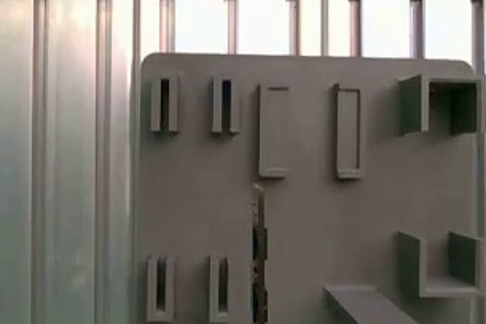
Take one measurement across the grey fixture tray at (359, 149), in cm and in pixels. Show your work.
Real size ≈ 20.2 cm
Opposite edges: (135, 234), (478, 238)
Size in pixels = √((478 − 135)² + (238 − 234)²) = 343 px
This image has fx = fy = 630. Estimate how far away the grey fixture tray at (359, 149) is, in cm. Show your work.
Distance from the camera = focal length × real size / size in pixels = 630 × 20.2 / 343 = 37.1 cm
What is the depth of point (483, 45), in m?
0.403
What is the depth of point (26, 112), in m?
0.393
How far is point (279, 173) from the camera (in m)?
0.378
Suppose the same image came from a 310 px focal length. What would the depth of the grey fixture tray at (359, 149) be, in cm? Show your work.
Distance from the camera = focal length × real size / size in pixels = 310 × 20.2 / 343 = 18.3 cm
